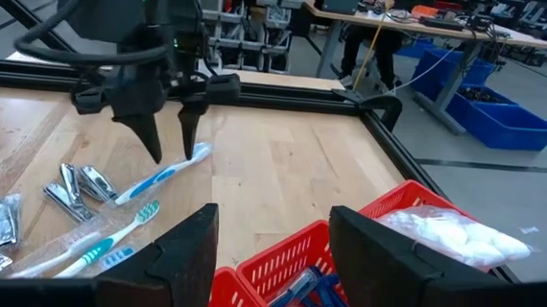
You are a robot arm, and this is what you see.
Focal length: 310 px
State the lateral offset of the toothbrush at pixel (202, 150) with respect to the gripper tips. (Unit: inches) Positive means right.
-2.7
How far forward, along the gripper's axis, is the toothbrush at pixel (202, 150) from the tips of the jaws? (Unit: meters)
0.344
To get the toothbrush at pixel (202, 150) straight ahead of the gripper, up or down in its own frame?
down
